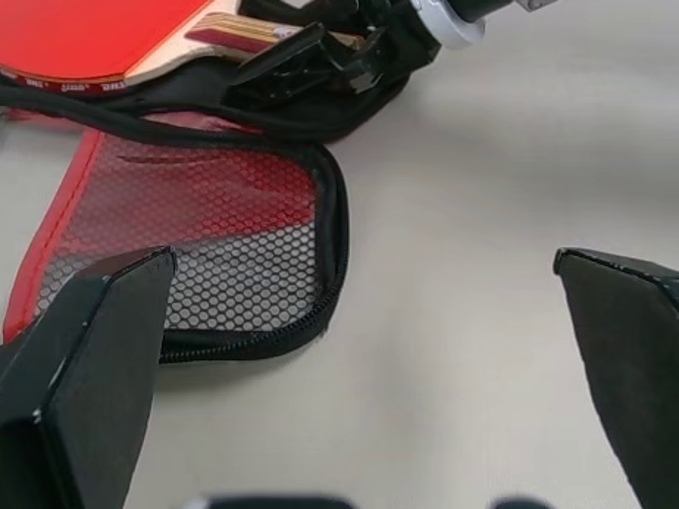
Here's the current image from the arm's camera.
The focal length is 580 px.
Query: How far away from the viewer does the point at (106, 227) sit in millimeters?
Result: ~233mm.
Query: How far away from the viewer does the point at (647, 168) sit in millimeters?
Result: ~239mm.
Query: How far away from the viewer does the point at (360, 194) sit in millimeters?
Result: ~239mm.
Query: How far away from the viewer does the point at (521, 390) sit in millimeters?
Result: ~179mm.
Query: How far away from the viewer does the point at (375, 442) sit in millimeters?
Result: ~172mm.
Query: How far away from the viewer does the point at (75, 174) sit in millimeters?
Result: ~256mm.
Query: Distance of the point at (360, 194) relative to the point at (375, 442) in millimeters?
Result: ~103mm.
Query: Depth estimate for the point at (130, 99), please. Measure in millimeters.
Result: ~281mm.
